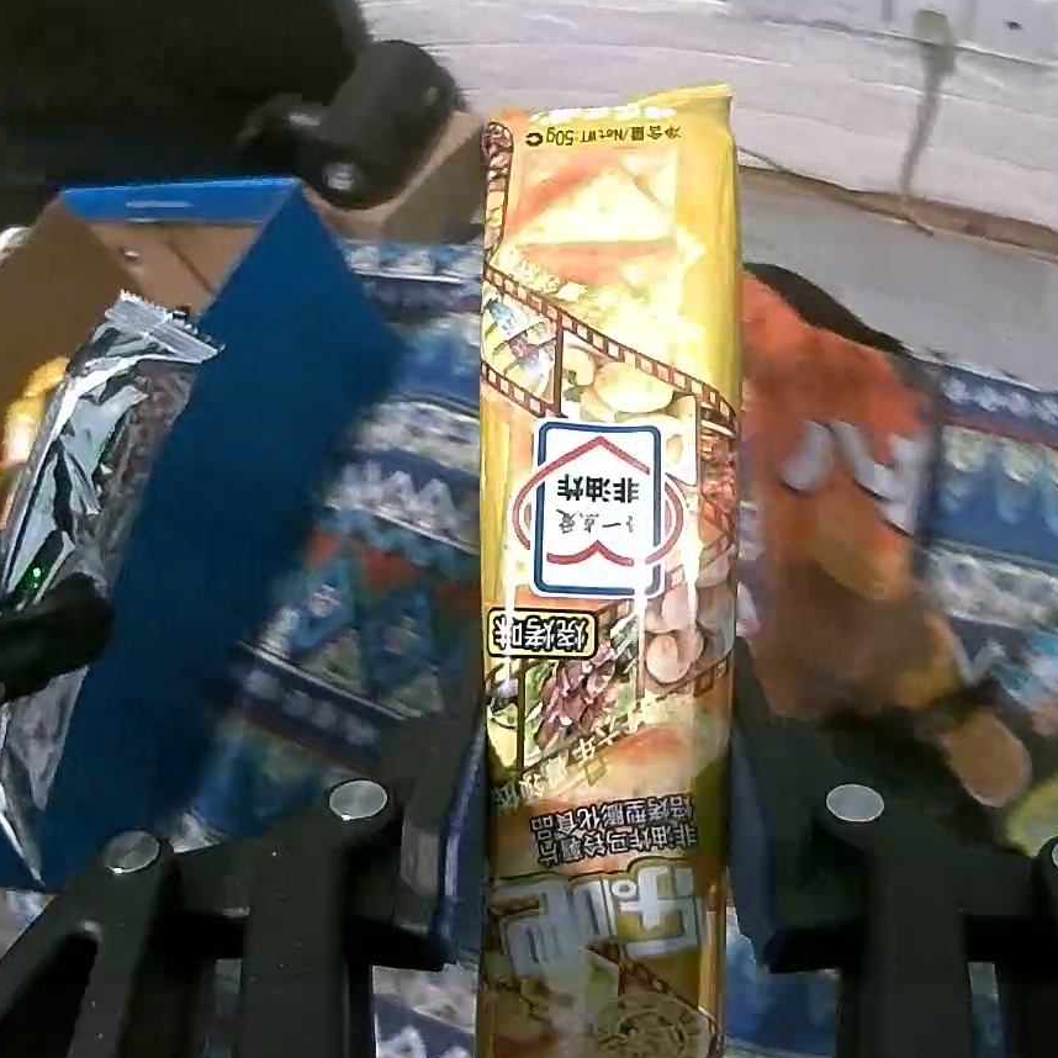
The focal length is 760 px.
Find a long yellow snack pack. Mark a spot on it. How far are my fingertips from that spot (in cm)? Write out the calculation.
Where the fingertips would meet: at (612, 679), depth ≈ 12.9 cm
Long yellow snack pack: at (613, 231), depth ≈ 10.7 cm
Forward = object depth − fingertip depth = 10.7 − 12.9 = -2.2 cm
Right of the fingertips ≈ 0.0 cm
Down from the fingertips ≈ -7.1 cm
Total distance = √(forward² + right² + down²) = √((-2.2)² + 0.0² + (-7.1)²) = 7.4 cm
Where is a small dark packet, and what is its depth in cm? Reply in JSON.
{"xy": [1045, 742], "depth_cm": 22.0}
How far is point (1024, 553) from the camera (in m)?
0.274
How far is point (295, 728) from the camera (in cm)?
26.7
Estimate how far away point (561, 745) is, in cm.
9.6
